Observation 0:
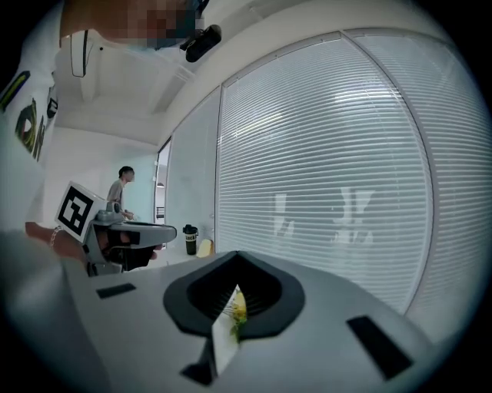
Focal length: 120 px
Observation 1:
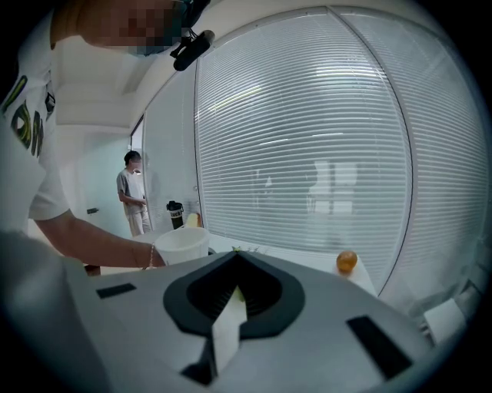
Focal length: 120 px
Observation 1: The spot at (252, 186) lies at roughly 545 mm from the camera.
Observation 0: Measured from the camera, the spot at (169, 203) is 1270 mm away.
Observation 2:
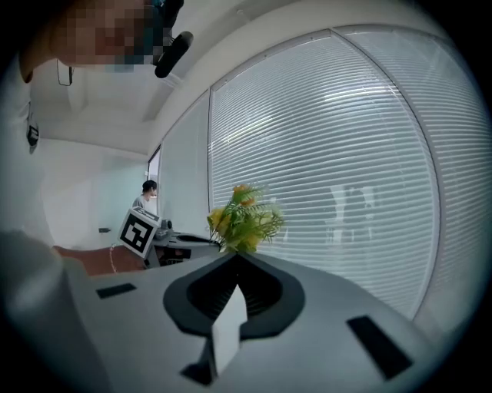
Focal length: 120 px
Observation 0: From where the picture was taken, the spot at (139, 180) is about 1792 mm away.
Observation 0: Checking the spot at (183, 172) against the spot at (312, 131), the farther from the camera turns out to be the spot at (183, 172).
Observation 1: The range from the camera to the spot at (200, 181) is 695 mm.
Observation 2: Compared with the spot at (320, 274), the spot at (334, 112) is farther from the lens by 268 mm.
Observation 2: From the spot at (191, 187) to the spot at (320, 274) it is 873 mm.
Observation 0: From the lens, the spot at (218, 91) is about 864 mm away.
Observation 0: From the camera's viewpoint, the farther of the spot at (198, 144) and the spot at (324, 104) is the spot at (198, 144).
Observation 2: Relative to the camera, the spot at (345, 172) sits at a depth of 321 mm.
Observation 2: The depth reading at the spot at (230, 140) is 634 mm.
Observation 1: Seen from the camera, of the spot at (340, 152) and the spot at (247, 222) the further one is the spot at (247, 222).
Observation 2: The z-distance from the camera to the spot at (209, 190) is 693 mm.
